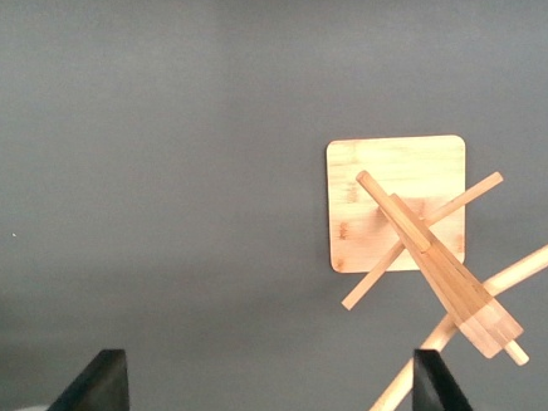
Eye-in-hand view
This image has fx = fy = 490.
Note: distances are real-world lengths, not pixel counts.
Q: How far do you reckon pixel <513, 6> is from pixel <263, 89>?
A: 30.0 centimetres
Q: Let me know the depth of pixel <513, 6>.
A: 53.3 centimetres
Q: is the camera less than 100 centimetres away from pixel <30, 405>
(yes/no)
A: Yes
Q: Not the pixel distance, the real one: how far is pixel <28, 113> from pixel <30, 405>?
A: 39.0 centimetres
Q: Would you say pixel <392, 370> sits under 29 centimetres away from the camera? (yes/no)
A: No
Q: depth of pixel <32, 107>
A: 59.7 centimetres
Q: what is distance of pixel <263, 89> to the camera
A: 57.2 centimetres
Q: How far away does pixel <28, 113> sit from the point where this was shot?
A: 59.9 centimetres
